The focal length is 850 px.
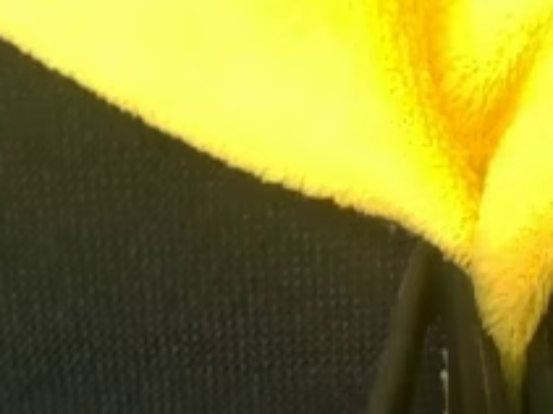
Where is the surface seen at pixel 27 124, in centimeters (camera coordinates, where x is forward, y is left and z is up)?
(14.3, 3.8, 1.2)

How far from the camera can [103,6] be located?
0.423ft

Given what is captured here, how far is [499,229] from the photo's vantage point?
104 millimetres

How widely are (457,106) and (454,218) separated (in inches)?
0.69

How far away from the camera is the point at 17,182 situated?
144 millimetres

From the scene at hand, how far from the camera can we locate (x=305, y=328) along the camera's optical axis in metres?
0.136

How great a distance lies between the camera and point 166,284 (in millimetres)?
140

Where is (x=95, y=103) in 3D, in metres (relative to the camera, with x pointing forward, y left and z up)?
(0.140, 0.027, 0.016)

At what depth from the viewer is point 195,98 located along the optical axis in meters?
0.127

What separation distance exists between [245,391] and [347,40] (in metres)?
0.058

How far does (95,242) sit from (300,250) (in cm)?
3.3

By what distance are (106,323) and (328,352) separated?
37 mm

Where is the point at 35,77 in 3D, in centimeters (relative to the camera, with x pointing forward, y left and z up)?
(14.1, 3.6, 1.9)

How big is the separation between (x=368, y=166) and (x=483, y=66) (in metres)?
0.022

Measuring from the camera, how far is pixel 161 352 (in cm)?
14.2

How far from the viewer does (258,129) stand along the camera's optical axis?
0.125 m

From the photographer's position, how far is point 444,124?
11.6 centimetres

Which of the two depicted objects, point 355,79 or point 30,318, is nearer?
point 355,79

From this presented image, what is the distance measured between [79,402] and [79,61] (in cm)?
5.6
